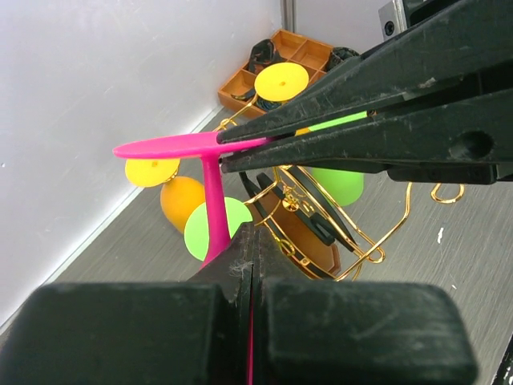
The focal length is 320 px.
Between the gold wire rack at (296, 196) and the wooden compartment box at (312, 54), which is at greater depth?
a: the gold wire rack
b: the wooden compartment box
b
